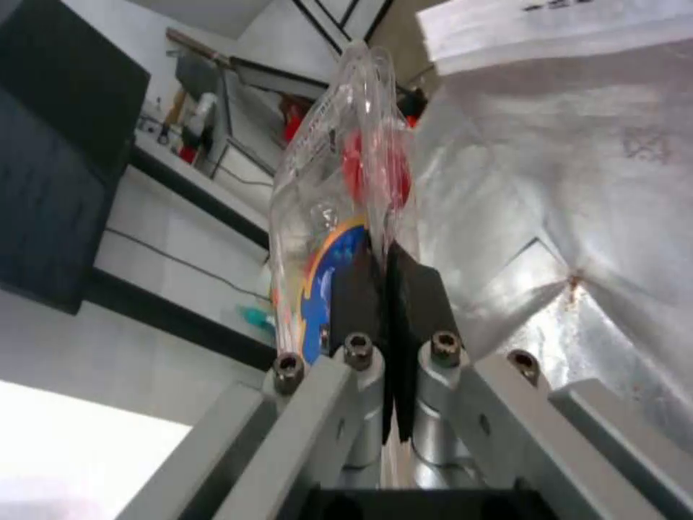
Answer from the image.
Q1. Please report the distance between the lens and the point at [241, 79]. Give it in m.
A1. Close to 2.309 m.

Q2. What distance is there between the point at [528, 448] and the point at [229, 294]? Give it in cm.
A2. 115.9 cm or so.

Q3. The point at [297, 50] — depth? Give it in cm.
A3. I'd say 293.1 cm.

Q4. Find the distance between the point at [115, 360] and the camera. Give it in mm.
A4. Roughly 756 mm from the viewpoint.

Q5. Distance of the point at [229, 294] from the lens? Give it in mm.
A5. 1142 mm, roughly.

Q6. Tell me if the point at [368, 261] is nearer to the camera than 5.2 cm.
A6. no

